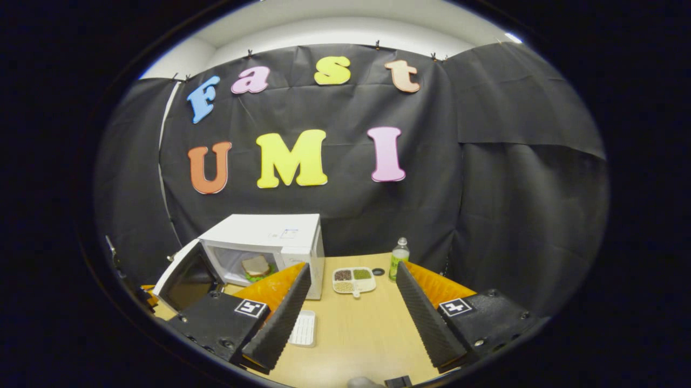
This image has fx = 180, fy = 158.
How much further from the lens than the point at (291, 238) is the point at (472, 146)? Use centimeters. Reply in plain English.
I'd say 19.3 cm.
Estimate the camera's range to the point at (200, 177). Use centimeters. Reply in plain English.
Roughly 75.0 cm from the viewpoint.
Can you tell how far the point at (210, 194) is from the camera? Use centimeters. Reply in plain English.
The point at (210, 194) sits about 78.0 cm away.
